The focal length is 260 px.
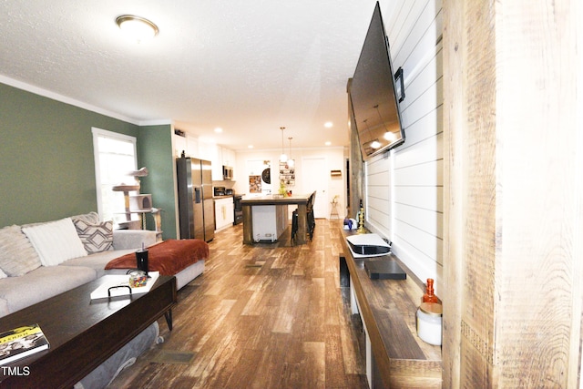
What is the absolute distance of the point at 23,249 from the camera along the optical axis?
2.59 metres

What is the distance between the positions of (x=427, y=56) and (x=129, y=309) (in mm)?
2304

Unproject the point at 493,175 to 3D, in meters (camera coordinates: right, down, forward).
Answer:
(0.42, -0.04, 0.54)

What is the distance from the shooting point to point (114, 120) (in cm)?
462

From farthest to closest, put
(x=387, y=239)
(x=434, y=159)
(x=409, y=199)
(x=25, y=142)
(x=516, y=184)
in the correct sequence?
(x=25, y=142)
(x=387, y=239)
(x=409, y=199)
(x=434, y=159)
(x=516, y=184)

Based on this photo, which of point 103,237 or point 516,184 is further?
point 103,237

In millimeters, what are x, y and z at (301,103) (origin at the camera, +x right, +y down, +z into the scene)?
(155, -1480, 4195)

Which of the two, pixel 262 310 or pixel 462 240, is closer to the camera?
pixel 462 240

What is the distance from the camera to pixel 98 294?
1.81 meters

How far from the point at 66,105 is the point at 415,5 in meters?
4.54

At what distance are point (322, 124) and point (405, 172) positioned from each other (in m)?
4.30

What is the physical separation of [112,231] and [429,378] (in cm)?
399

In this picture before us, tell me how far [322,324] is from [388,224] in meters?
1.07

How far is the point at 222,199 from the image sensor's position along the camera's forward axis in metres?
7.49

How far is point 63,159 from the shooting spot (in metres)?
3.64

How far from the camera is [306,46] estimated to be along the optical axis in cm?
246

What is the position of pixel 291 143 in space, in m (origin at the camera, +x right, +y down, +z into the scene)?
(0.01, -1.63, 8.24)

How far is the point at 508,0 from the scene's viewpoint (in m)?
0.51

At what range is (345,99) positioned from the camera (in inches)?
161

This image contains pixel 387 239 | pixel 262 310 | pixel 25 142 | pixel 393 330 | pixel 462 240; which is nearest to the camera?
pixel 462 240

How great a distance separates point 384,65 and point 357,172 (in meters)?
2.03

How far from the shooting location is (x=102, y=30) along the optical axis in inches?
83.4

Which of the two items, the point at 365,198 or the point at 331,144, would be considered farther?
the point at 331,144
